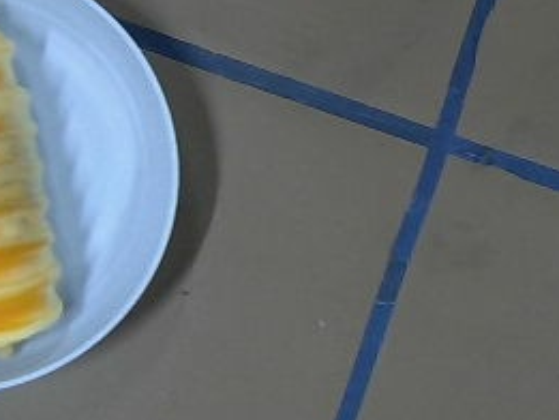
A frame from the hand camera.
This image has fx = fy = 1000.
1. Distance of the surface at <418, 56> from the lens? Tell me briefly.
It's roughly 48.5 centimeters from the lens.
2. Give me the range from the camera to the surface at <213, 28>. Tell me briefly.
Somewhere near 48.9 centimeters.
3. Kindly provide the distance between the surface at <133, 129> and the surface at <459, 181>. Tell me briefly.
Straight line: 15.9 centimeters.
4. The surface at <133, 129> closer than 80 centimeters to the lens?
yes
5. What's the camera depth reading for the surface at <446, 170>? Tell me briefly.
I'd say 48.9 centimeters.
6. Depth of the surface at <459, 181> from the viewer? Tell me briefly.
I'd say 48.9 centimeters.
